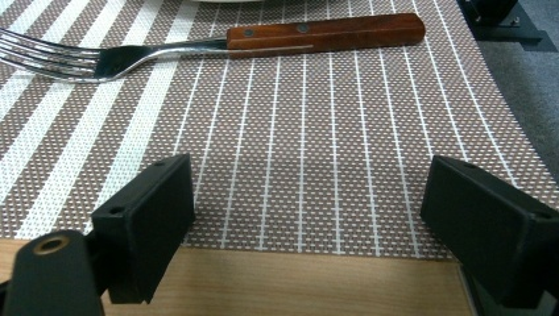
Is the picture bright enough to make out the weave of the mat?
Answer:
Yes, the scene is lit well enough that the woven pattern is easy to see.
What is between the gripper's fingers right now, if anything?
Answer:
Nothing, the gripper is open and empty.
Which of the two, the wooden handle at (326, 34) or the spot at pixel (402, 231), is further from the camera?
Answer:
Comparing the wooden handle at (326, 34) with the spot at pixel (402, 231), the object at greater depth is the wooden handle at (326, 34).
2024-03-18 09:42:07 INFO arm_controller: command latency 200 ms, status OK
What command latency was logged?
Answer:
The logged command latency was 200 ms.
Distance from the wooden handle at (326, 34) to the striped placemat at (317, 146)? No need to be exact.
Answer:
The distance separating the striped placemat at (317, 146) and the wooden handle at (326, 34) is roughly 6 cm.
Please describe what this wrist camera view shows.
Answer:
A fork with a brown wooden handle lies across a woven, striped placemat, with the edge of a white dish just visible at the top. The placemat sits on a light wooden surface, and grey flooring shows at the upper right. Two black gripper fingers reach in from the left and right sides at the bottom.
